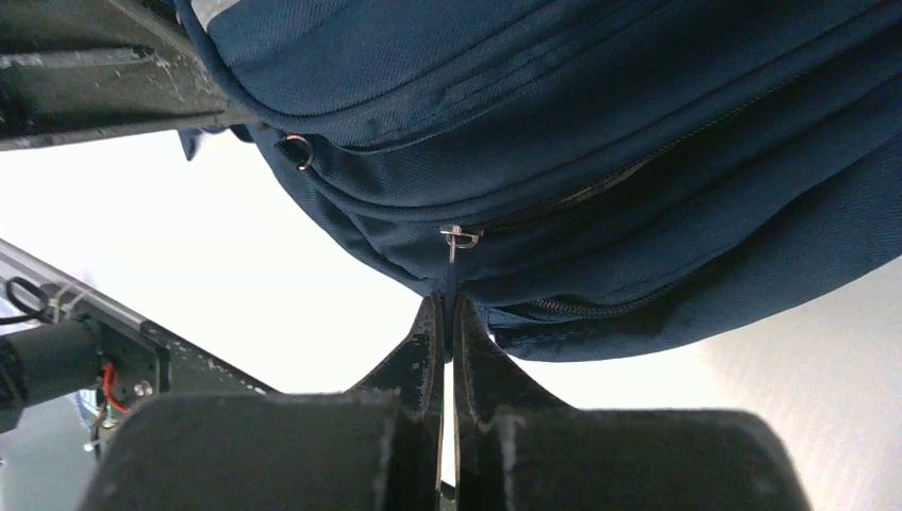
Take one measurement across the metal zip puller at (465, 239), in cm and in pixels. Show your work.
Actual size ≈ 1.3 cm
Opposite edges: (447, 244), (481, 235)
Size in the image = √((481 - 447)² + (244 - 235)²) = 35 px
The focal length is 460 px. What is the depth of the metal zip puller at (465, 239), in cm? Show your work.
Distance = focal length · actual size / size in the image = 460 · 1.3 / 35 = 17.1 cm
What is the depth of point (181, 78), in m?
0.147
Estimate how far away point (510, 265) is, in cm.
17.2
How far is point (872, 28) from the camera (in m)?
0.119
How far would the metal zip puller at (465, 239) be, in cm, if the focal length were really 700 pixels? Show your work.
Distance = focal length · actual size / size in the image = 700 · 1.3 / 35 = 26.0 cm
